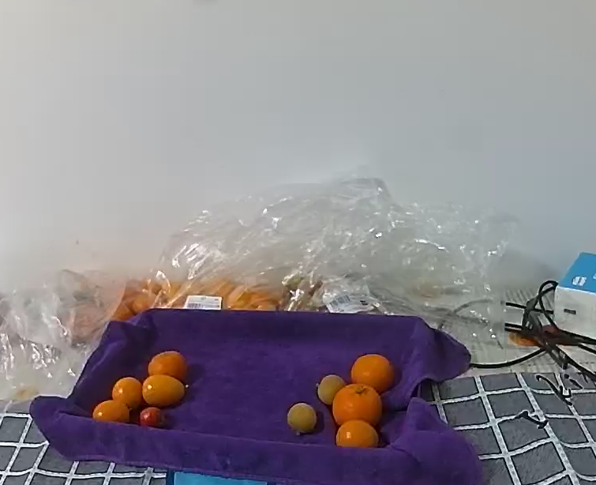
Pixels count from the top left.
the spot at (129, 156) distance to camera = 66 cm
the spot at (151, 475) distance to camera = 36 cm
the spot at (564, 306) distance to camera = 49 cm
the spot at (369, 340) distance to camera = 50 cm
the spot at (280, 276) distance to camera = 61 cm
